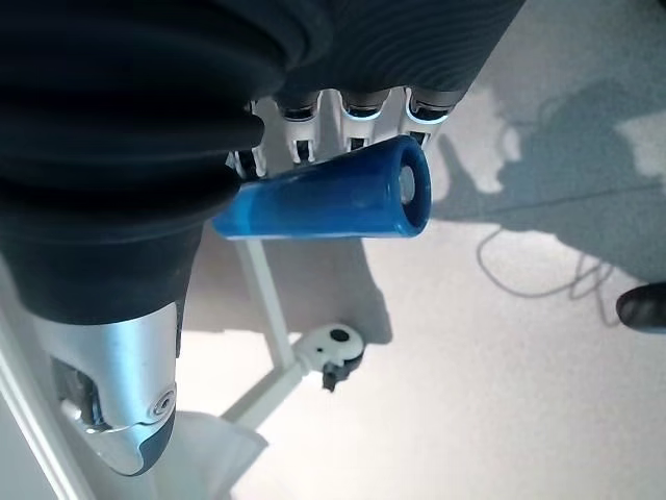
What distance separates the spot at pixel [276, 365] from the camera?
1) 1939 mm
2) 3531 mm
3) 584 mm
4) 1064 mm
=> 3)
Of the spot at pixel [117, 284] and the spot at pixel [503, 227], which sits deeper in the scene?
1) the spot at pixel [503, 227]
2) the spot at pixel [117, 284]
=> 1)
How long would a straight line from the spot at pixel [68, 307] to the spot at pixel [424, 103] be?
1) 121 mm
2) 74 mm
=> 1)
